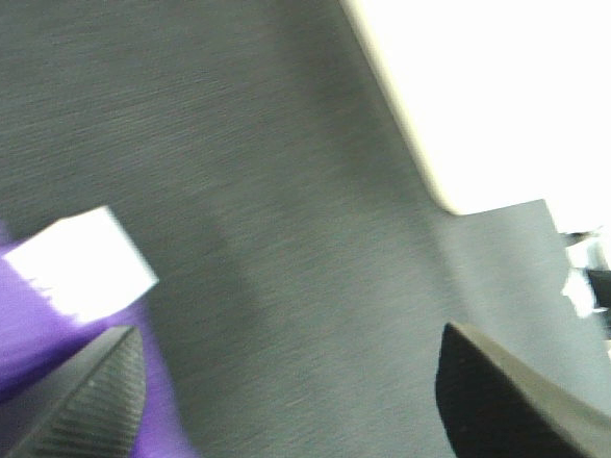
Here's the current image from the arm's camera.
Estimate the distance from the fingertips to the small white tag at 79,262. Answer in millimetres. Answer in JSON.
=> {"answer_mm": 63}
